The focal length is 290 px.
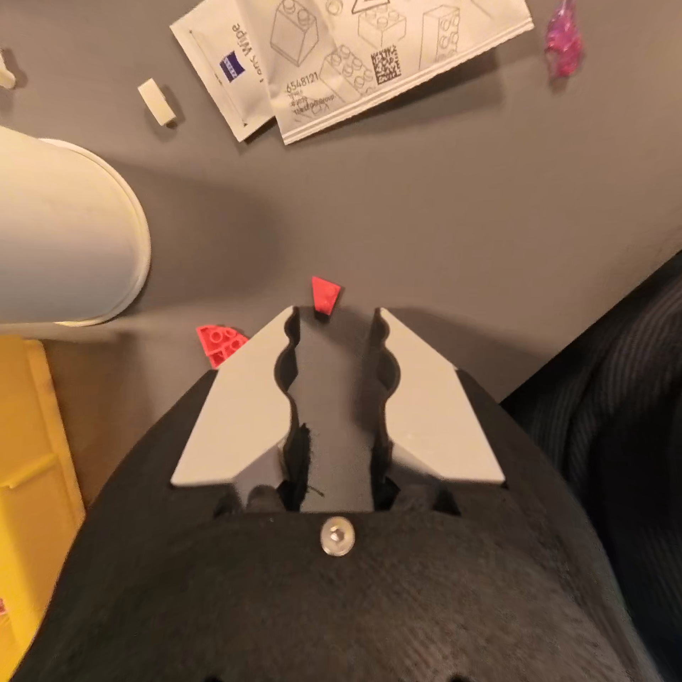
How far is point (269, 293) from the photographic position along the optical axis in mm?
153

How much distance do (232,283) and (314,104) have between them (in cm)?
9.2

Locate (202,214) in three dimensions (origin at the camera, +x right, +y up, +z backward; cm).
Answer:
(-7.0, 6.4, -14.5)

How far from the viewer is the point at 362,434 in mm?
168

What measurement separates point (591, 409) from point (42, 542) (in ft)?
0.963

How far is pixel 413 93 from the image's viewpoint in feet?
0.437

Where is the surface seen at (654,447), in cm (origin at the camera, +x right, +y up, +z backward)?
(15.6, -5.3, -14.3)

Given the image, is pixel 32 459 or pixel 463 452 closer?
pixel 463 452

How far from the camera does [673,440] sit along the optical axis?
0.446ft

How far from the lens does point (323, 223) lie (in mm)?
145

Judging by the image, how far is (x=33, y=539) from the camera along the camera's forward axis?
0.435 feet

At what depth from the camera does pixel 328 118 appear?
13.2 centimetres

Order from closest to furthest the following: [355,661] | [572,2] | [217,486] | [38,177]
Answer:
[355,661]
[217,486]
[38,177]
[572,2]

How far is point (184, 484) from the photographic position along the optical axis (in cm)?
6.2

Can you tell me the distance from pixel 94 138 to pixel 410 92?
153 mm

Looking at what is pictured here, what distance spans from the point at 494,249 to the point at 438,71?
82 mm

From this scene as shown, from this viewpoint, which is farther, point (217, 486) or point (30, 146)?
point (30, 146)
